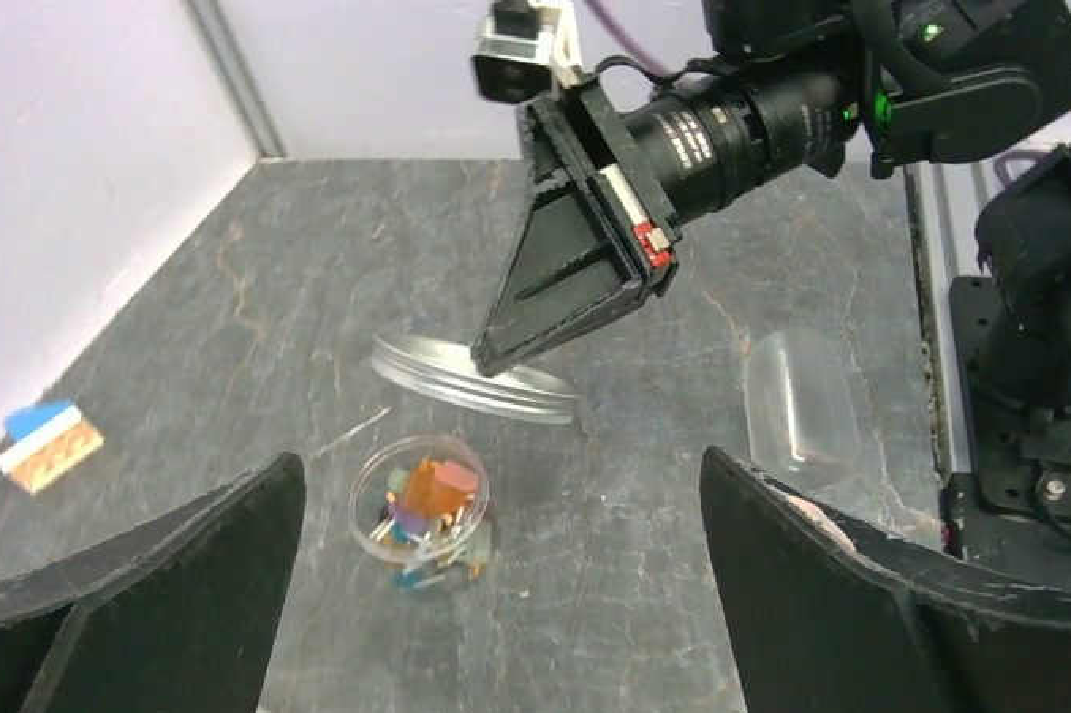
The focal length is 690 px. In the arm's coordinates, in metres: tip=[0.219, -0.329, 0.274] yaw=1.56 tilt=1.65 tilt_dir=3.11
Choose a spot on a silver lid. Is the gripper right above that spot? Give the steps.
Silver lid: at (426, 364)
Where the gripper would land: below the picture
Error right in the picture ≈ -0.050 m
Error up in the picture ≈ 0.118 m
Picture right, in the arm's axes = (cos(yaw), sin(yaw)) = (cos(1.56), sin(1.56)) = (0.011, 1.000)
Picture up, in the arm's axes = (-sin(yaw), cos(yaw)) = (-1.000, 0.011)
Move = error right · picture right + error up · picture up = -0.050 · (0.011, 1.000) + 0.118 · (-1.000, 0.011) = (-0.119, -0.049) m
New position = tip + move = (0.219, -0.329) + (-0.119, -0.049) = (0.100, -0.378) m
Distance to move = √((-0.119)² + (-0.049)²) = 0.129 m
Lined up (within 0.02 m)? 0.129 ≥ 0.02, so no
